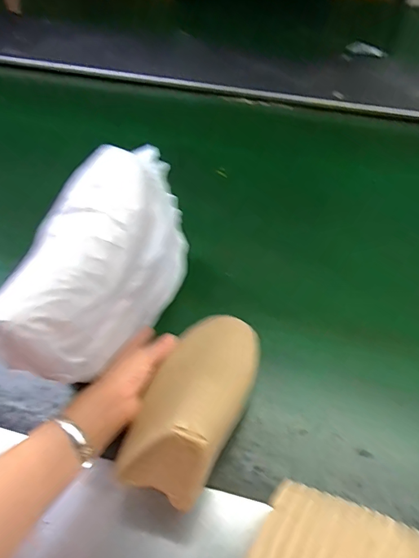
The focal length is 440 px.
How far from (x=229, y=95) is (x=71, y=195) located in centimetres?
63.4

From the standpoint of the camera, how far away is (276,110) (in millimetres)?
976

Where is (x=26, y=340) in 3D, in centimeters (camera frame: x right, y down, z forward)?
(-14.1, 4.8, 33.6)

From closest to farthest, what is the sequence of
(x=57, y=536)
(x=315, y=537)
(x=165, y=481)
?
(x=315, y=537) < (x=165, y=481) < (x=57, y=536)

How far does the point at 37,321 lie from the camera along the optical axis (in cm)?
33.8

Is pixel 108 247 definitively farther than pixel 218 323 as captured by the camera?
No

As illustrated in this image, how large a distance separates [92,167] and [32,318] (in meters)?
0.180

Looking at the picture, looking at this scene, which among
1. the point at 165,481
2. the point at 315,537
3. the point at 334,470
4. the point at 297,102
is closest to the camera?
the point at 315,537

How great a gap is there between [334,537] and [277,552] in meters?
0.046

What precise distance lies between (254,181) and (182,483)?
0.808 meters

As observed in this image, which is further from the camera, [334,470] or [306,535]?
[334,470]

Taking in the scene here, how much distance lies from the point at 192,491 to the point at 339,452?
0.629ft

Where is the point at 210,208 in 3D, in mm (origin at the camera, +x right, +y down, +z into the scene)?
(1, -158, 984)

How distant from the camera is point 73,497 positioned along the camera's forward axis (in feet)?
1.464

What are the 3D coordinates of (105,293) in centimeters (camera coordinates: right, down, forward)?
(-9.1, 1.3, 38.1)

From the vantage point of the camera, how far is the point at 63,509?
0.439m

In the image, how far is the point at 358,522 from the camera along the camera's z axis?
344 millimetres

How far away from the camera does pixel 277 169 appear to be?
1.049 m

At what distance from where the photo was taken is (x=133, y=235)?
0.404 metres

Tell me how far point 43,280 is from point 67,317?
0.037m

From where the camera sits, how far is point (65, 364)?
0.381 m

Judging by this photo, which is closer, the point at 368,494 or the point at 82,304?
the point at 82,304

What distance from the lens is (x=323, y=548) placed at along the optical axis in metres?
0.327
